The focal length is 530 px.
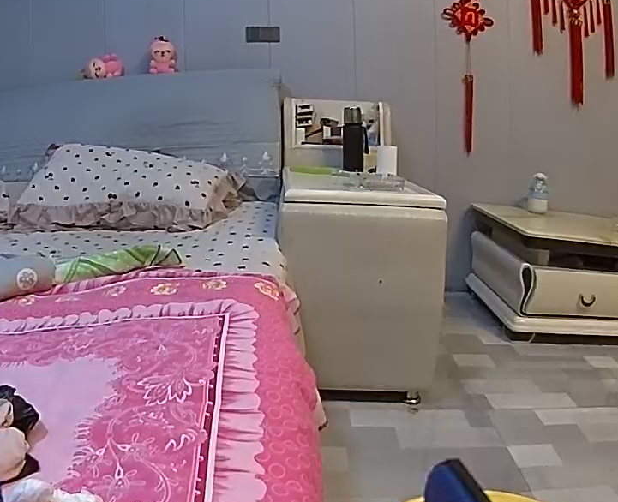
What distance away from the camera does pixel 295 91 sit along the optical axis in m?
2.429

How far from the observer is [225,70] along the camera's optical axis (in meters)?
2.280

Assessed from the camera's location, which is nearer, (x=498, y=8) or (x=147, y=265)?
(x=147, y=265)

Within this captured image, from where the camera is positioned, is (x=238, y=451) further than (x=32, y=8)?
No

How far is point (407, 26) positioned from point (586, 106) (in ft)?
3.435

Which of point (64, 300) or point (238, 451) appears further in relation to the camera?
point (64, 300)

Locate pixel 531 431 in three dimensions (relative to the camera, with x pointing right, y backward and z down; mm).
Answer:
(671, -1381, 493)

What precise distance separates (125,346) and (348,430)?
0.883 metres

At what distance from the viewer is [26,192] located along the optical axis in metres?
1.730

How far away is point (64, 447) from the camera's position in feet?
1.344

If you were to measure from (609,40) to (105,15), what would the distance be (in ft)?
8.650

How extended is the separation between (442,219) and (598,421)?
818 millimetres

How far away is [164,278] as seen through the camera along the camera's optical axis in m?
0.912

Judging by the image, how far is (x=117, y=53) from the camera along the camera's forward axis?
7.690ft

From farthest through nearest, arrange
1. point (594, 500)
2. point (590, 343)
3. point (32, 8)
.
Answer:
1. point (32, 8)
2. point (590, 343)
3. point (594, 500)

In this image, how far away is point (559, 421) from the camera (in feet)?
4.712

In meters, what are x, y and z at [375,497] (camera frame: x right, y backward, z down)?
(0.165, -1.091, 0.544)

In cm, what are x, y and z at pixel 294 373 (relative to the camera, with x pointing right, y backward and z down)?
(-1.5, -59.9, 14.1)

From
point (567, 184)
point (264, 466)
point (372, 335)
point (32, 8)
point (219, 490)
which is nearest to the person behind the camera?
point (219, 490)

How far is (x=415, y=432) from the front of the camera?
1.365 meters

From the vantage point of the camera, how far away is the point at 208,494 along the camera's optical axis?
1.187 feet

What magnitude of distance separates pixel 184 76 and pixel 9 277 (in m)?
1.635

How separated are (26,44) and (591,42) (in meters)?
2.960
